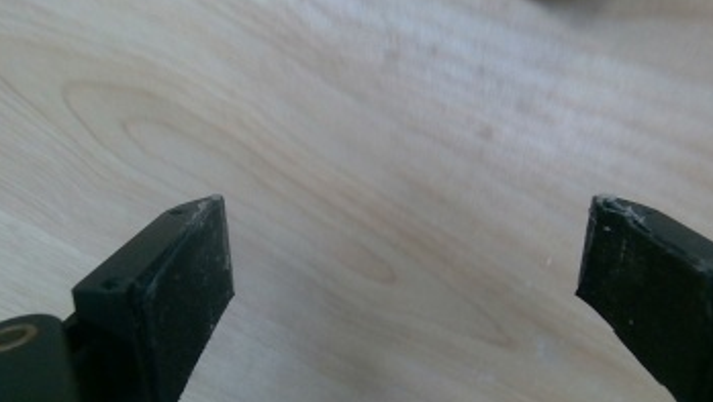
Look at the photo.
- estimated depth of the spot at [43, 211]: 15.6 centimetres
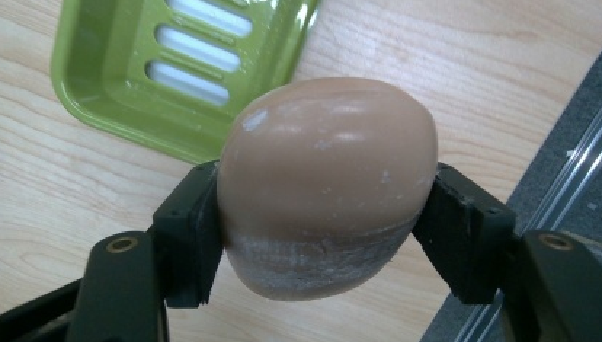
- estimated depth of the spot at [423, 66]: 16.4 centimetres
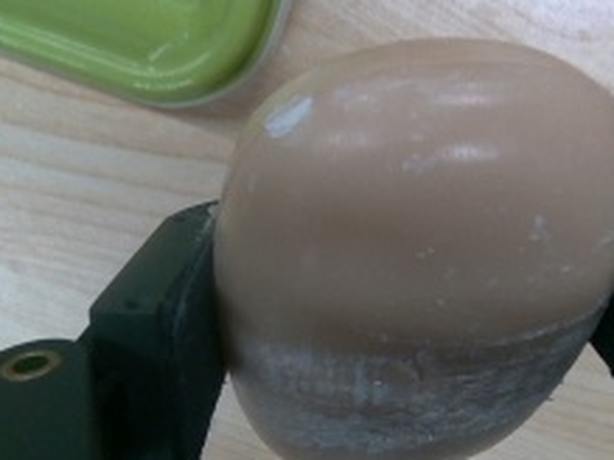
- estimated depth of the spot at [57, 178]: 16.7 centimetres
